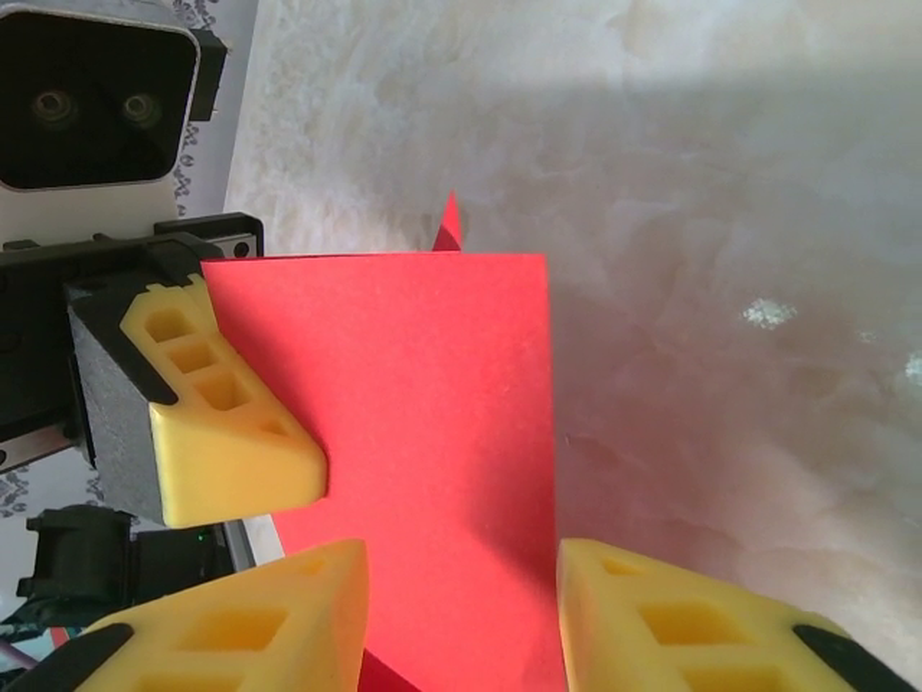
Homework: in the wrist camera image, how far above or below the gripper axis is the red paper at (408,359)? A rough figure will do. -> Up by 3 centimetres.
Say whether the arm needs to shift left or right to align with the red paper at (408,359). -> Left.
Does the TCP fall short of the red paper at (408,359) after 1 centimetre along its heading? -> Yes.
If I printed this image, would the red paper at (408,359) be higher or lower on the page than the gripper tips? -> Higher.
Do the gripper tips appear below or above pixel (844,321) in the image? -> Below.
